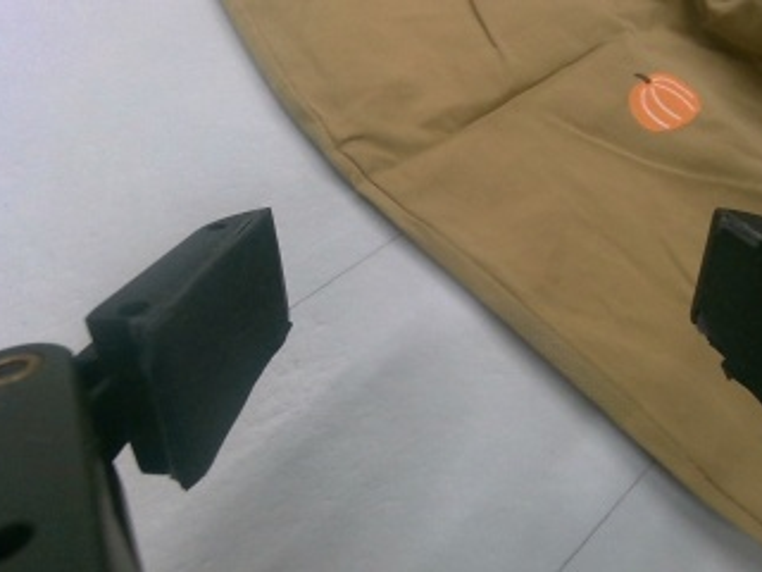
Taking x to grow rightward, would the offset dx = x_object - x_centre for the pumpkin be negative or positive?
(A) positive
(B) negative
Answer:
A
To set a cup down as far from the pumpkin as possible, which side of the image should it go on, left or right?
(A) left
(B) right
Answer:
A
